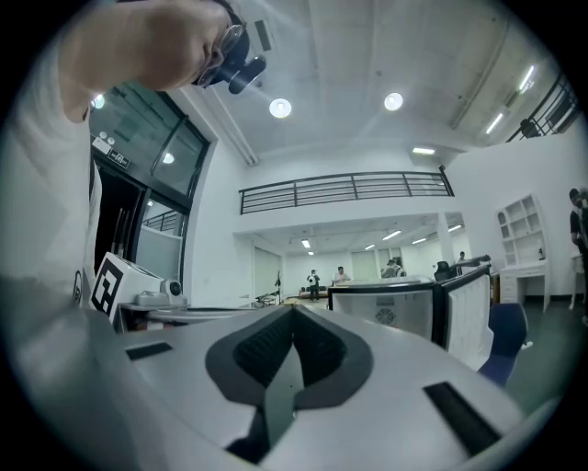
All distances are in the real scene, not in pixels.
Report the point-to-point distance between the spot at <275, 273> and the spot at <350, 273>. 3.88 metres
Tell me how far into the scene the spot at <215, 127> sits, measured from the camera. 2.61 metres
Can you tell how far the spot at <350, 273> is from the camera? 6.81 metres
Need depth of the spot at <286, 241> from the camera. 5.56 metres
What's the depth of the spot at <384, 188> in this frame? 3.20 metres
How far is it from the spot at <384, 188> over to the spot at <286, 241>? 3.93 metres
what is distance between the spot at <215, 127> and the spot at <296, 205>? 2.91 metres
